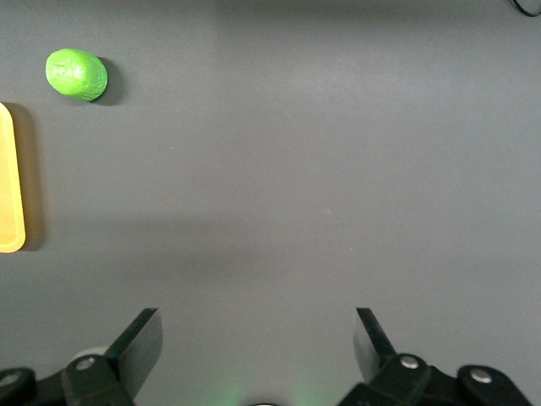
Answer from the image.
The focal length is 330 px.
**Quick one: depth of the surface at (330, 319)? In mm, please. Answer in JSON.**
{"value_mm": 635}

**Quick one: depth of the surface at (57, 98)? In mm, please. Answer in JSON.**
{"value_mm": 545}

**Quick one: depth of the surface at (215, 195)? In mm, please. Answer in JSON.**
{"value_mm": 581}

